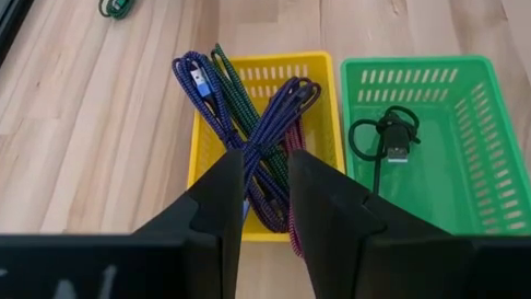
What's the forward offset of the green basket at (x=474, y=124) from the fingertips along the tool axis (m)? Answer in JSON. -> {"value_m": 0.162}
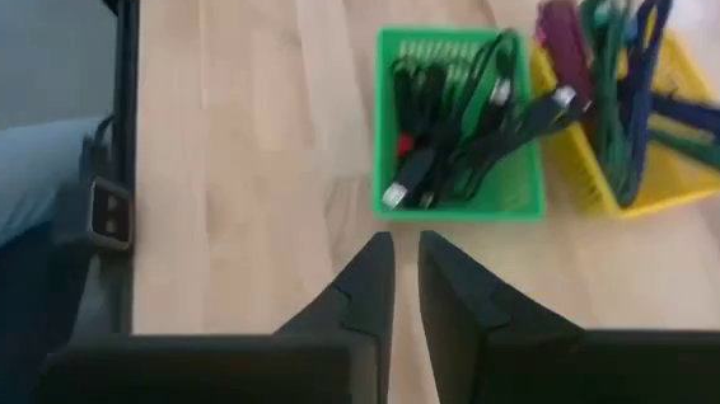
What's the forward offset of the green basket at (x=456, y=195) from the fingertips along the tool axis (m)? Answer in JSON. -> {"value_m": 0.167}
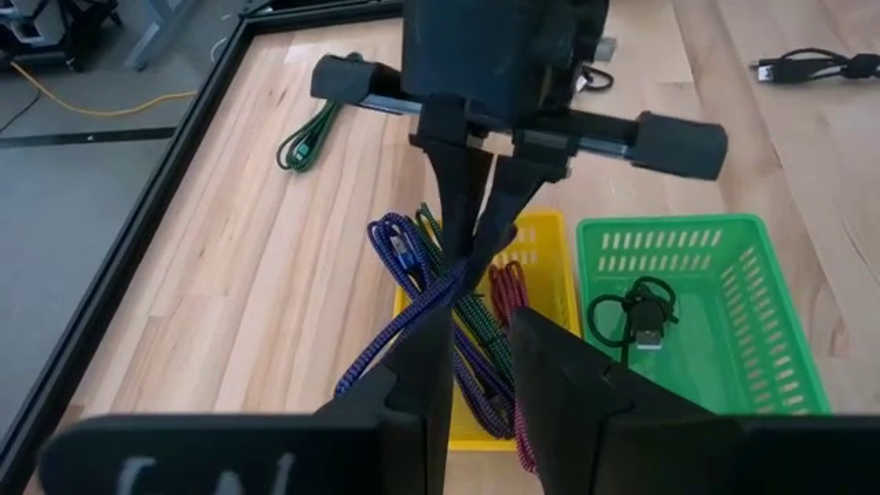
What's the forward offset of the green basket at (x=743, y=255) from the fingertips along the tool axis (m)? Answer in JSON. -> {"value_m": 0.170}
